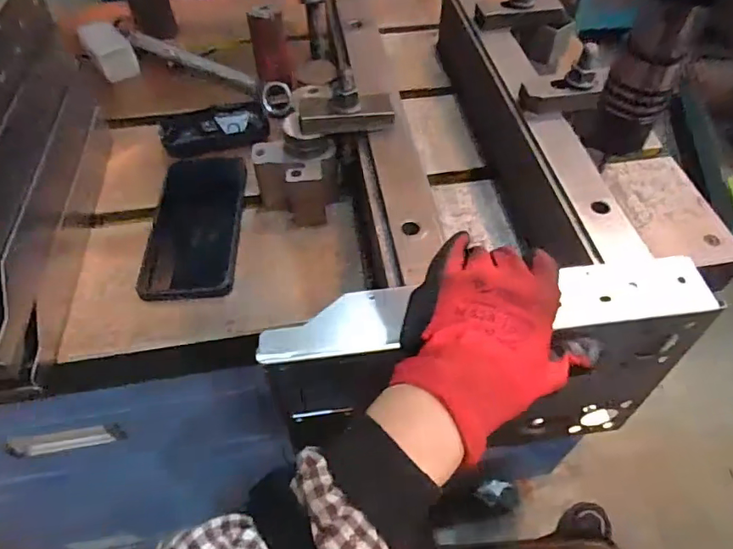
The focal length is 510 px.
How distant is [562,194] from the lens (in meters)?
0.403

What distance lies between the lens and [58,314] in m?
0.436

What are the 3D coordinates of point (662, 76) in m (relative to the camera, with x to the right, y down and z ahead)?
(0.148, -0.099, 0.250)

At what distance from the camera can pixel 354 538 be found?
22.9 cm

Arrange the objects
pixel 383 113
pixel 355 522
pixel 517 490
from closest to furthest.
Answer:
1. pixel 355 522
2. pixel 383 113
3. pixel 517 490

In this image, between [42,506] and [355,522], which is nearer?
[355,522]

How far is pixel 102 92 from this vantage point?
0.631m

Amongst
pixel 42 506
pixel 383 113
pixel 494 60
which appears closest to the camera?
pixel 383 113

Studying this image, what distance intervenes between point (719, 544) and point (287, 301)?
113.5 cm

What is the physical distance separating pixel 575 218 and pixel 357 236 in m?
0.196

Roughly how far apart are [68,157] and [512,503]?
1001 mm

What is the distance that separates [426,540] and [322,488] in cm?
36.2

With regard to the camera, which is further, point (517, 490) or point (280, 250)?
point (517, 490)

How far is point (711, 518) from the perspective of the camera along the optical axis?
107.0 cm

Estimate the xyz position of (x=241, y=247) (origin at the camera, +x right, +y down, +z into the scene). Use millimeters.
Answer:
(-114, -25, 475)

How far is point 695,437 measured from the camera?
111.6cm

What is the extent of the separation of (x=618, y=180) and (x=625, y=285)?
0.712 feet

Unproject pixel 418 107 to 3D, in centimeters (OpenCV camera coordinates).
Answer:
(6.3, -20.1, 60.8)

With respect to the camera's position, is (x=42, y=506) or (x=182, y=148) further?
(x=42, y=506)

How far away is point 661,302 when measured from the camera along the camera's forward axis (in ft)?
1.102

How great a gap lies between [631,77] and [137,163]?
19.27 inches

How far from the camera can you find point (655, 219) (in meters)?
0.485

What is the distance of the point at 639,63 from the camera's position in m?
0.247
